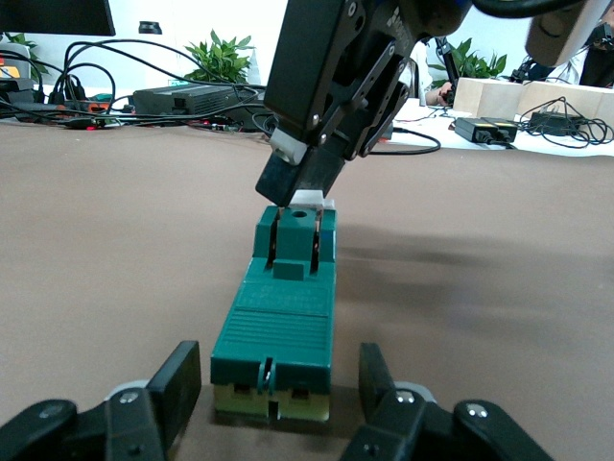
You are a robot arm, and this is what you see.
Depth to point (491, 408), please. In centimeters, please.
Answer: About 10.4 centimeters
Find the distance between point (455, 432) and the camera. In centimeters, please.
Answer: About 10.3 centimeters
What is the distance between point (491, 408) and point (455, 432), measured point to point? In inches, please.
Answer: About 0.5 inches
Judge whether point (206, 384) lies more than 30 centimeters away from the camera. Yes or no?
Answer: No
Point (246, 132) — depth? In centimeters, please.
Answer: About 65.0 centimeters
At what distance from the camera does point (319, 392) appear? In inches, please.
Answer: About 5.2 inches
